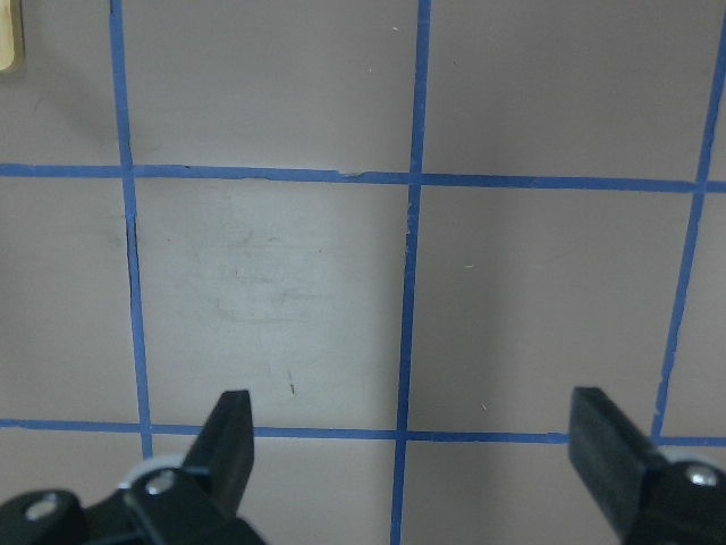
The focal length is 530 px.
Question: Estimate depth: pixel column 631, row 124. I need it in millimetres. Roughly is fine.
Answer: 432 millimeters

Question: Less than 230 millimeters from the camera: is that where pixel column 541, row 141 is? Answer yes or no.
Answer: no

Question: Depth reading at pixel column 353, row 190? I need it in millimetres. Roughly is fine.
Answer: 443 millimeters

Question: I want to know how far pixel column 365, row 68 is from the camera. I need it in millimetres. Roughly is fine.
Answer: 421 millimeters

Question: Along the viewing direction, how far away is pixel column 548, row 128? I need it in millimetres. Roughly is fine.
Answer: 432 millimeters

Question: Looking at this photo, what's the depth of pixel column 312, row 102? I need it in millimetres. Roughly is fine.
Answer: 427 millimeters

